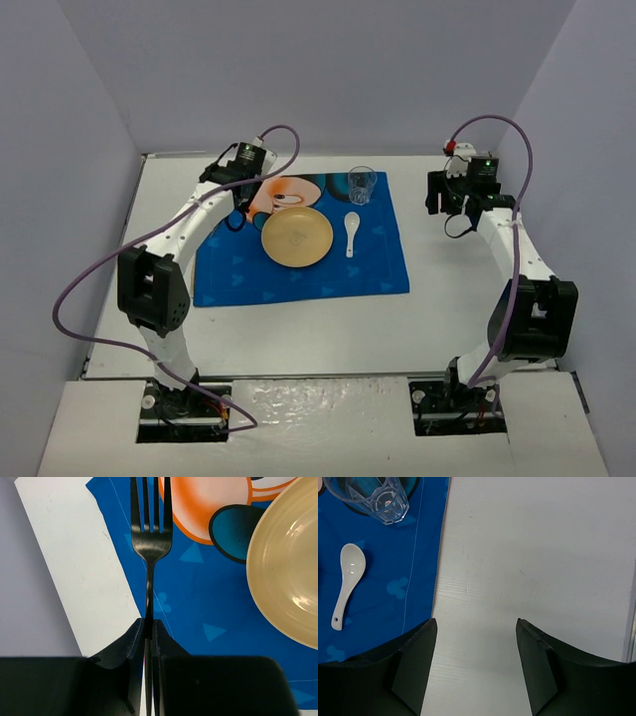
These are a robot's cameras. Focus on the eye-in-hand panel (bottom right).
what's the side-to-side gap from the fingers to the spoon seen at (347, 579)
left by 8.0 inches
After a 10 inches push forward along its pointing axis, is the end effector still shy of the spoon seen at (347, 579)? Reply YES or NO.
NO
